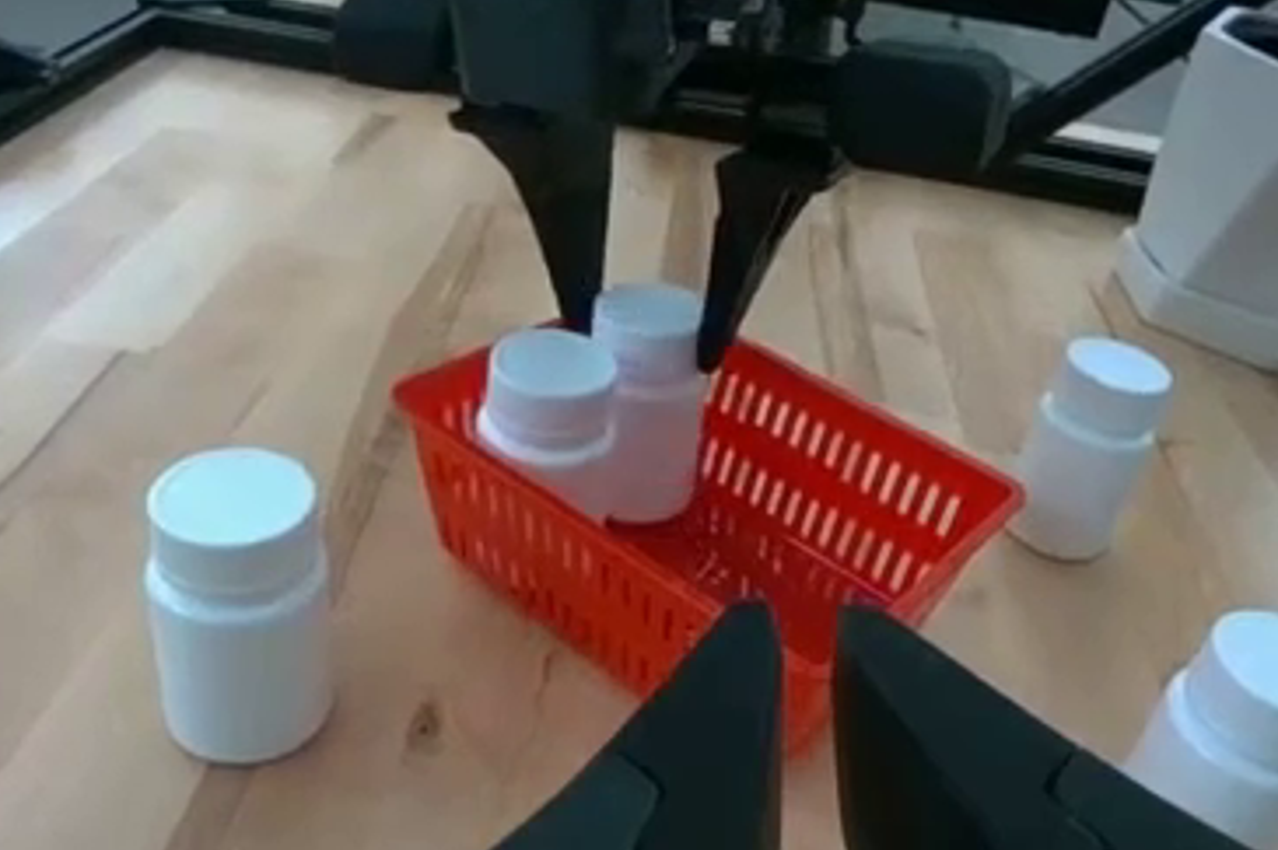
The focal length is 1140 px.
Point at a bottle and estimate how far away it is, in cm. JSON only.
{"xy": [243, 568], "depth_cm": 24.2}
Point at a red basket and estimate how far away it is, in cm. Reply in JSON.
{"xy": [842, 515], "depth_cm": 36.0}
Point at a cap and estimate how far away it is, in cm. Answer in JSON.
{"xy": [1276, 687], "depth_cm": 25.6}
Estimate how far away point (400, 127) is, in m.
0.63
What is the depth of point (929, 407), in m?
0.47
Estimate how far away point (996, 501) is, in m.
0.33
